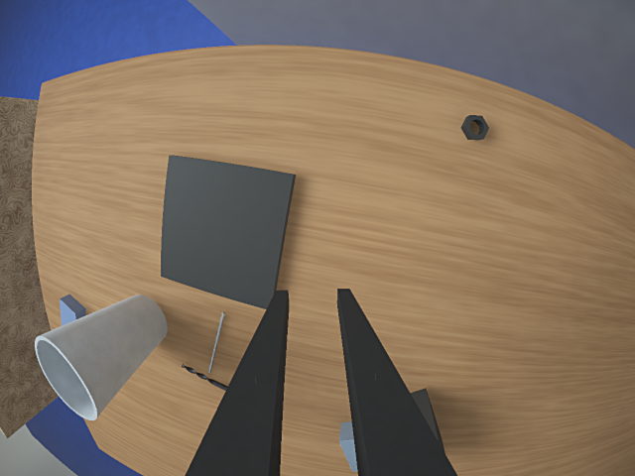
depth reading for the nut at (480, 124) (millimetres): 165
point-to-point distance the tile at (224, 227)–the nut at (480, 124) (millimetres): 194
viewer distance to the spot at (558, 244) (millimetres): 176
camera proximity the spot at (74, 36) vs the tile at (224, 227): tile at (224, 227)
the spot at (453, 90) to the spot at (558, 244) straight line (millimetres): 144
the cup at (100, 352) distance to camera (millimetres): 153
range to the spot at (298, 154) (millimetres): 192
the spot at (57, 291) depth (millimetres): 268
